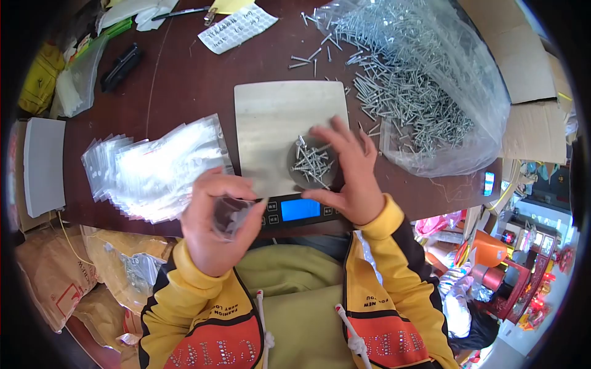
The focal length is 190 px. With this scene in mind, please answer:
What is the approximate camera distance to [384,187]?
332 millimetres

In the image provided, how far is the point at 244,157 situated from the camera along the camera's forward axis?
0.801 feet

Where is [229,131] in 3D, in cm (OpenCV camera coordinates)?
(-10.1, -7.9, 26.8)

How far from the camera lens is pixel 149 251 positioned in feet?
0.812

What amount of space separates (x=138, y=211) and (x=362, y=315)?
38.1 cm

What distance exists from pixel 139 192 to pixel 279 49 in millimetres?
340

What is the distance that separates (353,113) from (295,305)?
31.5 cm

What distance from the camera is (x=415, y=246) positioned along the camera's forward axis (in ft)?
0.805

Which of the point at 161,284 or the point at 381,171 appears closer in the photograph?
the point at 161,284

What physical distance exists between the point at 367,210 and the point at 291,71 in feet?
0.797

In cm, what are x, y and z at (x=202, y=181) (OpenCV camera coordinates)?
(-7.9, -0.2, 14.6)

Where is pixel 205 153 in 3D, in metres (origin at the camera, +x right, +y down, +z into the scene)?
(-0.138, -0.046, 0.265)

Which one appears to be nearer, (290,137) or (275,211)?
(290,137)

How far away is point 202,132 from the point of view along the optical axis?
0.258 meters

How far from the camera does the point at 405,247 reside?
22.9 centimetres

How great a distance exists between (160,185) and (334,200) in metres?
0.269

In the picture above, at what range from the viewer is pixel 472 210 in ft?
1.570

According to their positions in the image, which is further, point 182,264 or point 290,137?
point 290,137

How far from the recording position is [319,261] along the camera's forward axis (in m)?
0.298

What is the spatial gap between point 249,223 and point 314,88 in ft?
0.660

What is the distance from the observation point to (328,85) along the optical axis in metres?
0.252
